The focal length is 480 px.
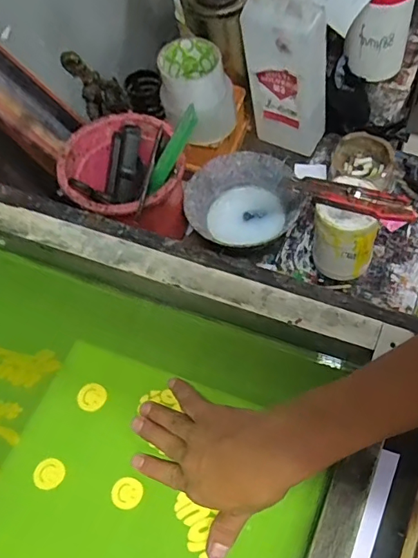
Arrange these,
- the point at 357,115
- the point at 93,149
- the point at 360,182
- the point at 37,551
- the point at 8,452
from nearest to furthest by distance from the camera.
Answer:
the point at 37,551
the point at 8,452
the point at 360,182
the point at 93,149
the point at 357,115

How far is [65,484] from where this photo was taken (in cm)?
42.7

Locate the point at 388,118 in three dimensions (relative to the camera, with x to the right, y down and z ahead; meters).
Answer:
(0.306, -0.260, 0.825)

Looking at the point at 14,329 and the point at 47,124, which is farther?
the point at 47,124

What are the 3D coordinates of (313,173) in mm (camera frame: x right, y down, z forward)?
(174, -159, 787)

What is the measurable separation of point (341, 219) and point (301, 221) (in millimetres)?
146

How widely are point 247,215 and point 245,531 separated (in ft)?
1.489

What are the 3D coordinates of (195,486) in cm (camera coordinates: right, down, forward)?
(-0.9, 15.8, 35.0)

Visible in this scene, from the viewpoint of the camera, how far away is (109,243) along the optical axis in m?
0.508

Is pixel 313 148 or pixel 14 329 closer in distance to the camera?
pixel 14 329

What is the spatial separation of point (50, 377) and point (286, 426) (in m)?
0.266

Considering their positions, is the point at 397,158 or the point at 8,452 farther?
the point at 397,158

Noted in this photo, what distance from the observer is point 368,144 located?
2.416ft

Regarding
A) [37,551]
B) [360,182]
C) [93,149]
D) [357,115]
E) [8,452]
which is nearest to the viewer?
[37,551]

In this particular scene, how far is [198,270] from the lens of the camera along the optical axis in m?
0.475

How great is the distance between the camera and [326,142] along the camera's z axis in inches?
31.72

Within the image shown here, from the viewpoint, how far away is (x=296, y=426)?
0.302 meters

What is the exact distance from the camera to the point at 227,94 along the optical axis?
76.4 centimetres

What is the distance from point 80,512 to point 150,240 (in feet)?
0.927

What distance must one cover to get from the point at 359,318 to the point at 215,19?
21.73 inches

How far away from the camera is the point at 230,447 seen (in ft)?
1.082

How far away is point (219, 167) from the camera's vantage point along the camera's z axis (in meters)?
0.742

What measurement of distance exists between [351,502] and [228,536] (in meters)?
0.105
